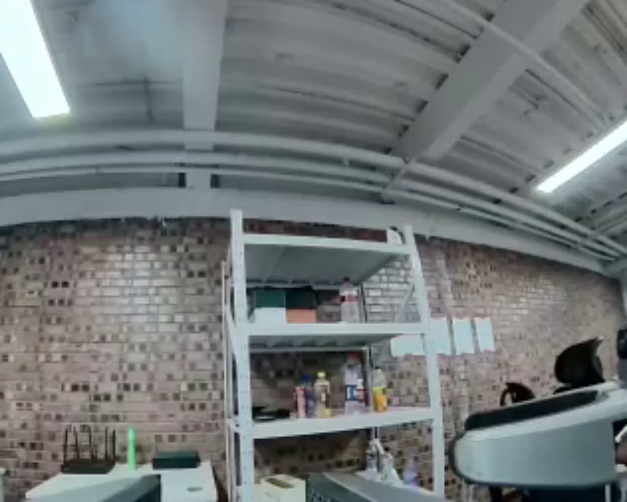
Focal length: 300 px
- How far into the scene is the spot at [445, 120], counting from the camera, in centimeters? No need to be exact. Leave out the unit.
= 204
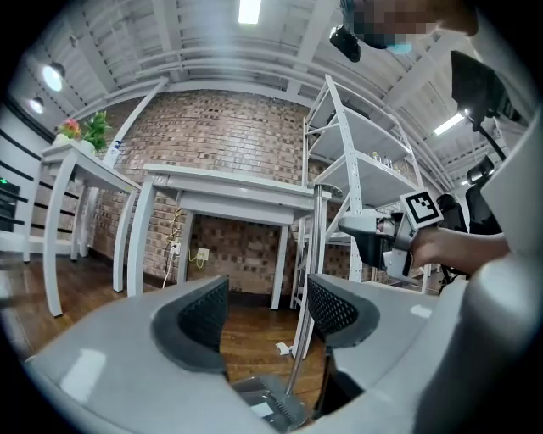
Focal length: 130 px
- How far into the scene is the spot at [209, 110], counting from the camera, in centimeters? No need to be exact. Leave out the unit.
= 117
